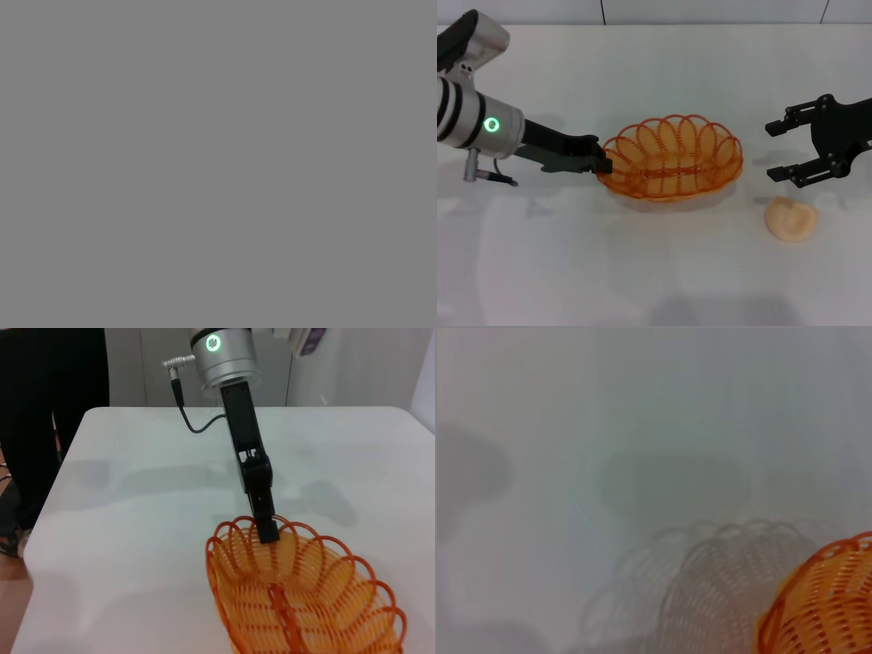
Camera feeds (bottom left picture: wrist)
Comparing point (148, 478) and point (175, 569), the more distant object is point (148, 478).
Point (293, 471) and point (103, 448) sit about 0.28 metres from each other.
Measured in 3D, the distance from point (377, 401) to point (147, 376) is 0.78 metres.
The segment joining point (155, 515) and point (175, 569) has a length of 0.09 metres.
